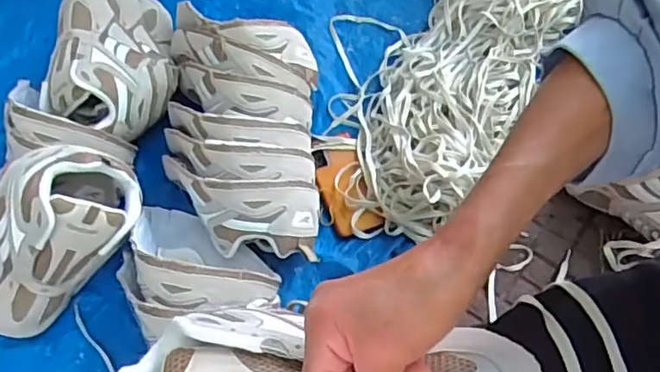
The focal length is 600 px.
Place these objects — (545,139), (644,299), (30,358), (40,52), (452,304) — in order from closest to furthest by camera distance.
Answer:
(452,304) → (545,139) → (644,299) → (30,358) → (40,52)

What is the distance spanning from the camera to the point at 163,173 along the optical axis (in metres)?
0.849

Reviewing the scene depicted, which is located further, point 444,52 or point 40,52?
point 40,52

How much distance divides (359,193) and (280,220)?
0.482 ft

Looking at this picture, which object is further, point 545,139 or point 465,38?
point 465,38

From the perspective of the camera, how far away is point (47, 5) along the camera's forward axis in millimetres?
1037

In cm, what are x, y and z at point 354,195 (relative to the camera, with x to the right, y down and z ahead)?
(3.4, 1.4, 82.0)

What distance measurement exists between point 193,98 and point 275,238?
0.308m

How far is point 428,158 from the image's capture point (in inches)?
30.41

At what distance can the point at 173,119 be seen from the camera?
85.8 cm

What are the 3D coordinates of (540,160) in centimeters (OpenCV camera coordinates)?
(10.9, -1.3, 30.8)

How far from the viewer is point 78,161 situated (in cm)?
67.3

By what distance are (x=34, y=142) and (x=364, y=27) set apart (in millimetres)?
531

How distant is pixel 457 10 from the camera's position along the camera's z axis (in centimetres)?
93.4

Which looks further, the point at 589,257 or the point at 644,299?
the point at 589,257

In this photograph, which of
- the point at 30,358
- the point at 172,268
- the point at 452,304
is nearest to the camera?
the point at 452,304

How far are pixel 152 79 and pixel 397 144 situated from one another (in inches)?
13.62

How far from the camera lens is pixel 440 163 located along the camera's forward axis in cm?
75.7

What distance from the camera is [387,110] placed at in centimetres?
87.5

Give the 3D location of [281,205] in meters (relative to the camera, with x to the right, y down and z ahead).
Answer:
(-0.056, 0.023, 0.711)

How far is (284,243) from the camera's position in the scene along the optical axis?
722 millimetres

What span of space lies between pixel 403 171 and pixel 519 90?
23.6 centimetres

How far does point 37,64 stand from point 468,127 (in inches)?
27.54
